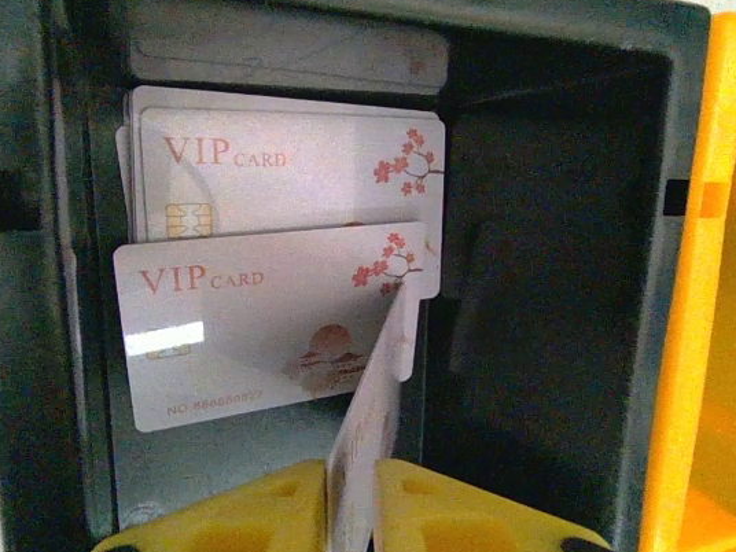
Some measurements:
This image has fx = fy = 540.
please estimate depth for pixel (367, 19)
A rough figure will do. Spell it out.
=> eight centimetres
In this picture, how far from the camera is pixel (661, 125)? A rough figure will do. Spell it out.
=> ten centimetres
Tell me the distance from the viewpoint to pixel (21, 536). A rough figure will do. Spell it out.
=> seven centimetres
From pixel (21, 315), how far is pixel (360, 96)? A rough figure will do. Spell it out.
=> eleven centimetres
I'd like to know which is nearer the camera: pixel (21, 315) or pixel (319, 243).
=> pixel (21, 315)
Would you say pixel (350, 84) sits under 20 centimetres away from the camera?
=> yes
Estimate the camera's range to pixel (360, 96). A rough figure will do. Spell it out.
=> fourteen centimetres
